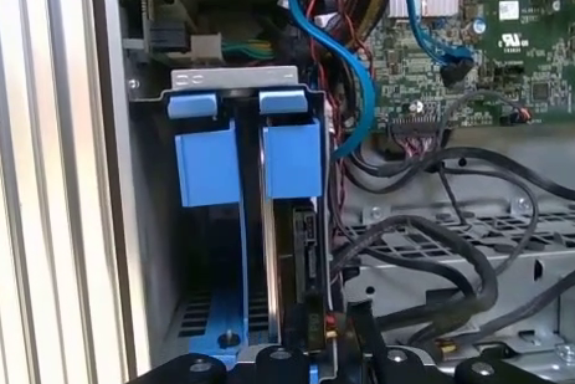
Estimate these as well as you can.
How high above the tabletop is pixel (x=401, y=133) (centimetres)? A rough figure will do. 2 cm
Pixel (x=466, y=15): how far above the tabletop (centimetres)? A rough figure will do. 2 cm
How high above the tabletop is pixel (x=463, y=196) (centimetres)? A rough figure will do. 0 cm
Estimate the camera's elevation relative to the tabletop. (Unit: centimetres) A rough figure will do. 33 cm
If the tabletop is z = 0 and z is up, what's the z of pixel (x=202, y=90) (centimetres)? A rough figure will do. 15 cm
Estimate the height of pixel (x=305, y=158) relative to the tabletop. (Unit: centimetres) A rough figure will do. 15 cm
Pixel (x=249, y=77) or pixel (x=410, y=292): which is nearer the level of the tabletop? Pixel (x=410, y=292)
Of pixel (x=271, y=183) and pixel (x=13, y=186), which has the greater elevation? Pixel (x=271, y=183)
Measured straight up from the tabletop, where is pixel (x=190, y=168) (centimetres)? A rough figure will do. 15 cm
